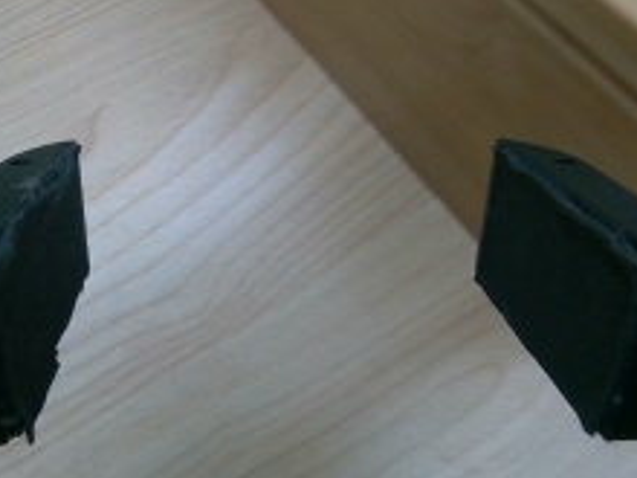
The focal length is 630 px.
Q: Point 354,236 is how far from point 566,108 in cm?
A: 7.0
Q: What's the range from the camera to point 276,70 in cm?
A: 20.6
Q: Given point 482,412 and point 566,108, return the one farther from the camera.
A: point 482,412
